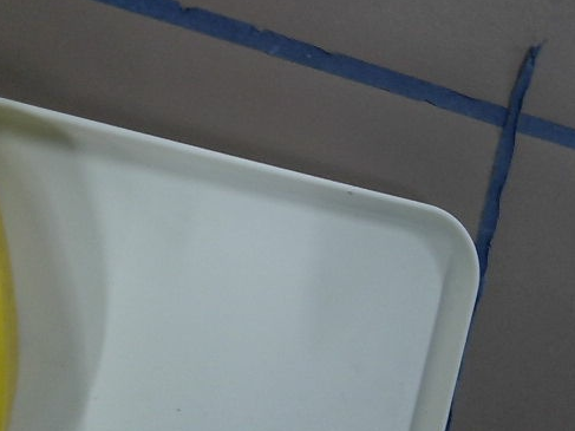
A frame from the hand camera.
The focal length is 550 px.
Camera-to-spot at (296, 14) range? Roughly 0.240 meters.
camera to the spot at (60, 397) distance pls Roughly 0.217 meters.
Based on this photo, what's the distance between the spot at (128, 230) and the spot at (296, 14)? Roughly 0.117 meters.
How far back from the lens is the spot at (135, 167)? Roughly 0.221 meters.
Tell me the distance between the camera and the spot at (128, 230). Roughly 0.222 meters.
What's the depth of the spot at (136, 77) in this frame? Roughly 0.222 meters.
depth from camera for the spot at (416, 27) Roughly 0.256 meters.
Tell me the distance between the camera and the spot at (557, 347). Roughly 0.290 meters.
